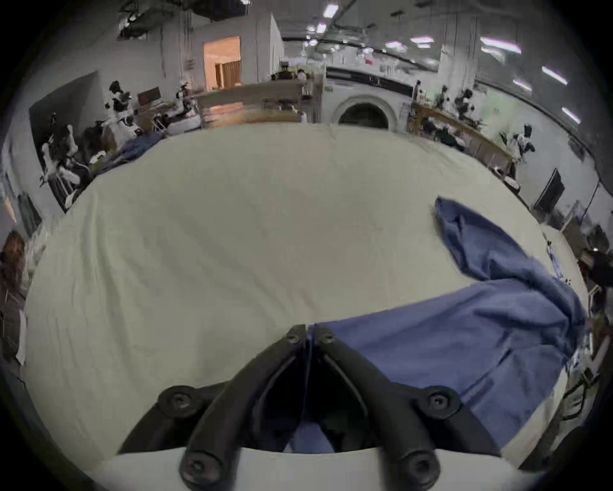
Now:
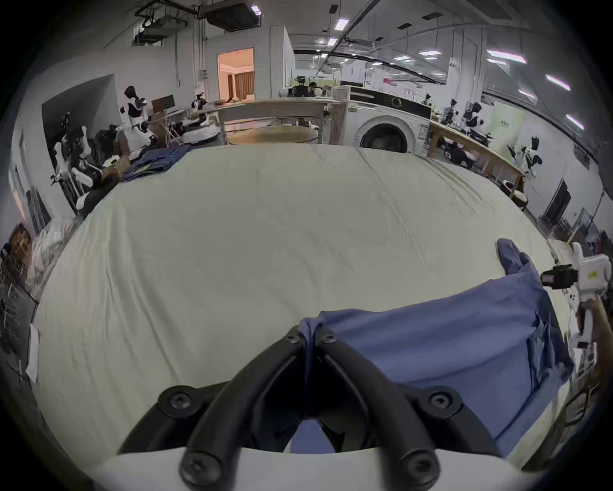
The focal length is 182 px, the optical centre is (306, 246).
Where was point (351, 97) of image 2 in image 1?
[328, 76]
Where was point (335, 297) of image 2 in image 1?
[256, 257]
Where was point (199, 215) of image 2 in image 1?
[155, 192]
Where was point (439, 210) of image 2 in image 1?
[407, 177]
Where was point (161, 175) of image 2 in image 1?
[135, 162]
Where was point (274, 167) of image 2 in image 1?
[235, 144]
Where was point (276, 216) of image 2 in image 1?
[221, 185]
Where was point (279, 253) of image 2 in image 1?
[213, 217]
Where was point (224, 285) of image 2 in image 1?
[159, 249]
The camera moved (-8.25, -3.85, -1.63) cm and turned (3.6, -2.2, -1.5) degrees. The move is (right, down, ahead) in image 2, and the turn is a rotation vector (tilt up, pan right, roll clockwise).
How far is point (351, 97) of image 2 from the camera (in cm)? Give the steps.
In image 1: (328, 76)
Lens distortion: too large to triangulate
Depth by eye ~ 79.4 cm
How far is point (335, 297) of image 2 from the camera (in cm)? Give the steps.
In image 1: (256, 257)
Lens distortion: small
Corrected for the turn = (256, 257) rotated by (-3.6, 2.2, 1.5) degrees = (263, 267)
Disparity in x = 263 - 335 = -72 px
Pixels from centre = 263 - 306 = -43 px
Depth = (focal length * move right - pixels from centre * move ahead) / disparity = (182 * (-8.25) - (-43) * (-1.63)) / (-72) = (-1501.5 - 70.09) / (-72) = -1571.59 / (-72) = 21.8 cm
